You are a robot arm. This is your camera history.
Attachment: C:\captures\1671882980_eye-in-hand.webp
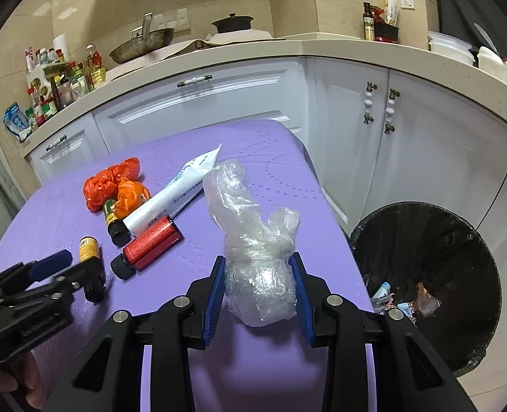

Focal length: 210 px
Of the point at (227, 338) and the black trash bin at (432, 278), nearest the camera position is the point at (227, 338).
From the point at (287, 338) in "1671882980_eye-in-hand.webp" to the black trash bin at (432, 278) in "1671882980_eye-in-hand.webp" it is 364 mm.
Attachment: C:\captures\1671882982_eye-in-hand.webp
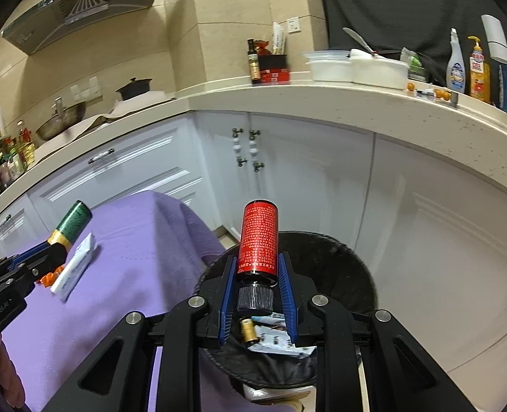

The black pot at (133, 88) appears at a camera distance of 788 mm.
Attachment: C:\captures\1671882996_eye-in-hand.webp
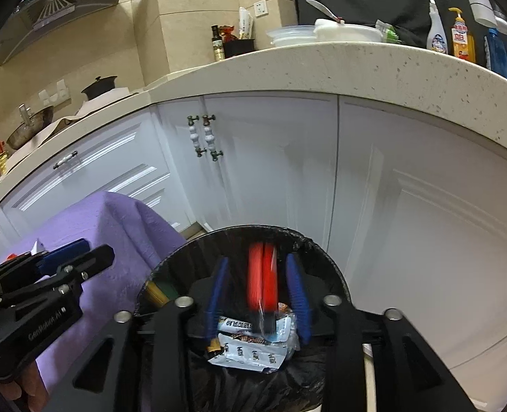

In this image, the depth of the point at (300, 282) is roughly 92 mm.
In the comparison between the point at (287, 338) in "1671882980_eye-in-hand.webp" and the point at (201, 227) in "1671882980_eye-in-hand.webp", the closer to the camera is the point at (287, 338) in "1671882980_eye-in-hand.webp".
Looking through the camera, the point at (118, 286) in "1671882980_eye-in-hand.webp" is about 147 mm away.
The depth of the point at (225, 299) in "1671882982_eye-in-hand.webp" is 82 mm.
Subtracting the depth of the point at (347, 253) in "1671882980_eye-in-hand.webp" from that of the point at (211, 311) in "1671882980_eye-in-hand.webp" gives -75 mm.
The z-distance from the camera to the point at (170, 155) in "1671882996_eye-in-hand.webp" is 841 mm.
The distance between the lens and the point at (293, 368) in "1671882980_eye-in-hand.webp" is 93 mm.
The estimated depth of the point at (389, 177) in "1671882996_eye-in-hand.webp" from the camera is 216 mm.
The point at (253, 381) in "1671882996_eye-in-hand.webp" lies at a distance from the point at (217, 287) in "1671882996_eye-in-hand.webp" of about 254 mm.
